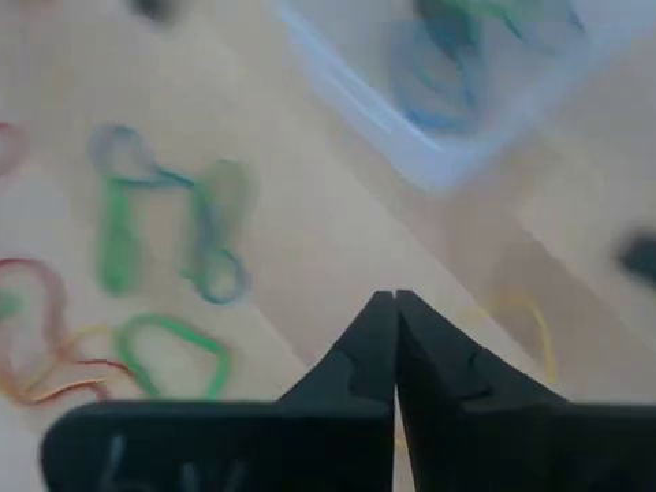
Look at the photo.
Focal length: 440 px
Query: what depth is point (114, 306) at
A rough figure will do.
Result: 26 cm
Query: Please report the distance between the lens and point (238, 461). A rough figure will do.
Result: 4 cm
Query: Which of the two, point (424, 399) or point (544, 45), is further from the camera?
Result: point (544, 45)
Query: Find the depth of point (399, 207). A rough figure will do.
Result: 26 cm
Query: Quick one: depth of point (196, 362)? A rough figure will do.
Result: 25 cm
Query: What is the direct line distance between point (544, 45) and point (114, 306)? A rough figure will do.
Result: 30 cm
Query: i need the depth for point (74, 381)
A rough figure will do.
Result: 26 cm
